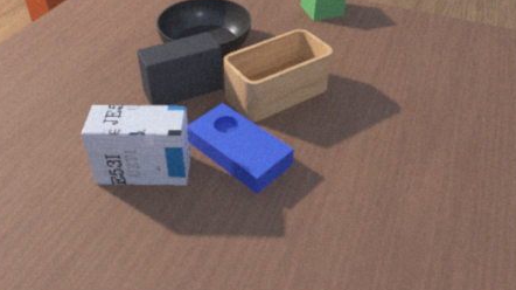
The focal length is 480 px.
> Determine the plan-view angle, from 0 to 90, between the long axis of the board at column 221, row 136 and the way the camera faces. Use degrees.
49 deg.
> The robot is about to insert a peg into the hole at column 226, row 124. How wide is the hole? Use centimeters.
2 cm.
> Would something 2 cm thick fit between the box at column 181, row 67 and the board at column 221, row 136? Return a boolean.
True
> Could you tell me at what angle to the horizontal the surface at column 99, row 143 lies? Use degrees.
90 deg.
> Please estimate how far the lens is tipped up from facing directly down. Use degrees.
45 deg.
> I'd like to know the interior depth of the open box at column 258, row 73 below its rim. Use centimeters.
4 cm.
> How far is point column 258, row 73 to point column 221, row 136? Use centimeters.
10 cm.
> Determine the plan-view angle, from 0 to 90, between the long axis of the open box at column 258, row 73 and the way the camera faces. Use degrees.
54 deg.
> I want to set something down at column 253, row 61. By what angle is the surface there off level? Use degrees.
90 deg.
